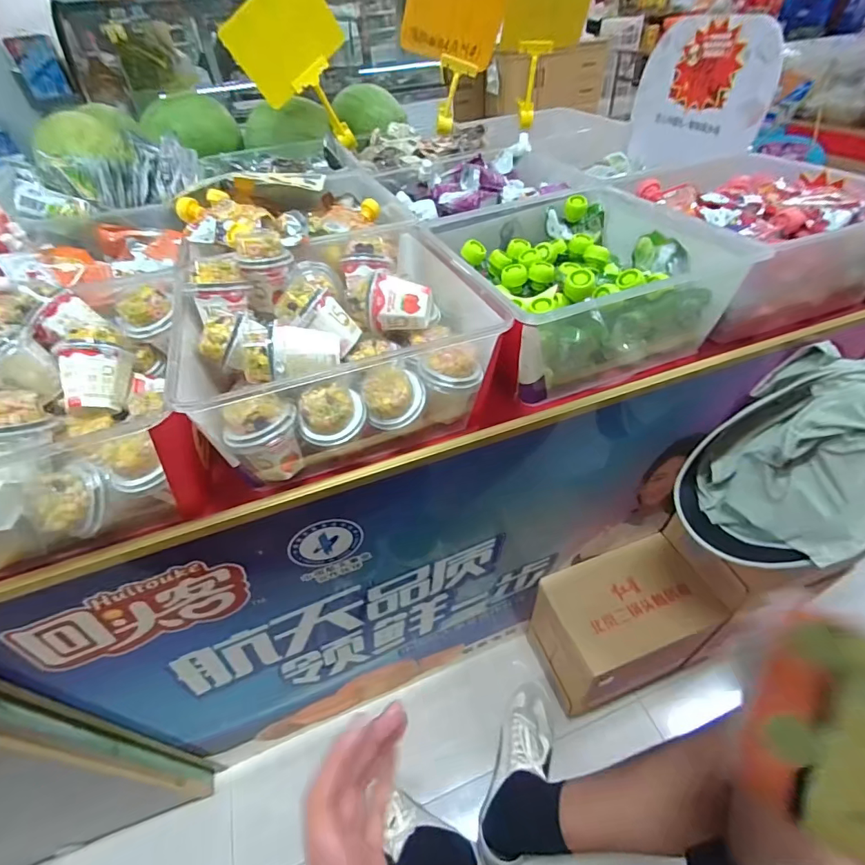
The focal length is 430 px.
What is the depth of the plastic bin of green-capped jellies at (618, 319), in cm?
57.2
